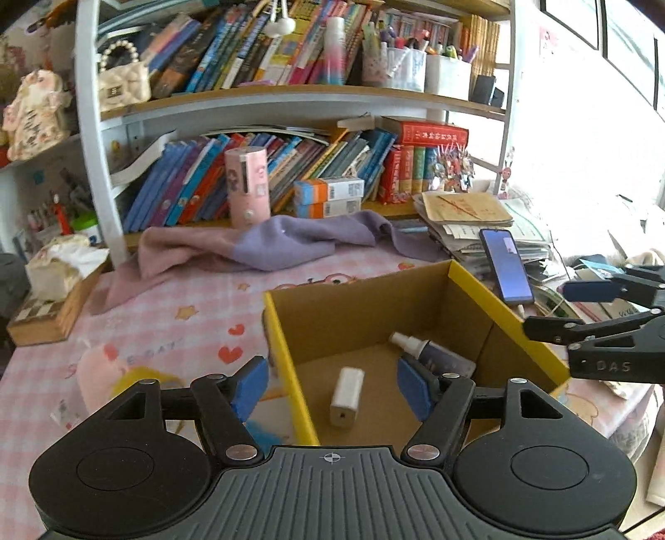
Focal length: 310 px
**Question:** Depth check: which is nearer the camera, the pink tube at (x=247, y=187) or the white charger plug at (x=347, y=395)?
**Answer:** The white charger plug is in front.

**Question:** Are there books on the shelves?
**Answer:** Yes, the shelves are full of books.

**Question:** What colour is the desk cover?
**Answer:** The desk cover is pink and white.

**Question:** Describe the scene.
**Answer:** A cluttered desk with a pink checkered cover holds an open cardboard box with a couple of small items inside, a phone and stacks of paper. Behind it, shelves are packed with books and pen holders. Black robot gripper parts show at the bottom and right edges.

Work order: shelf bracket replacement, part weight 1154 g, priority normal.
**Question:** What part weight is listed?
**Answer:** 1154 g

